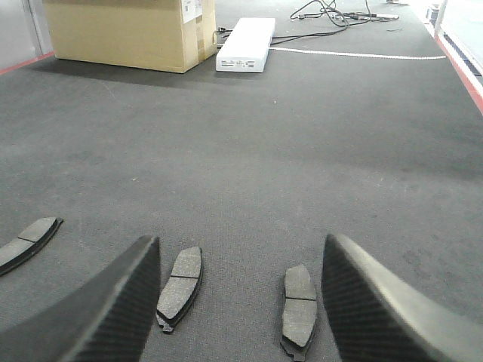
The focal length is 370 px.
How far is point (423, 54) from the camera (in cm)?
123.7
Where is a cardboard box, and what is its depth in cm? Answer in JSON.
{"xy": [168, 35], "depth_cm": 103.5}
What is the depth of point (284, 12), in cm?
197.9
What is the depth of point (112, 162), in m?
0.66
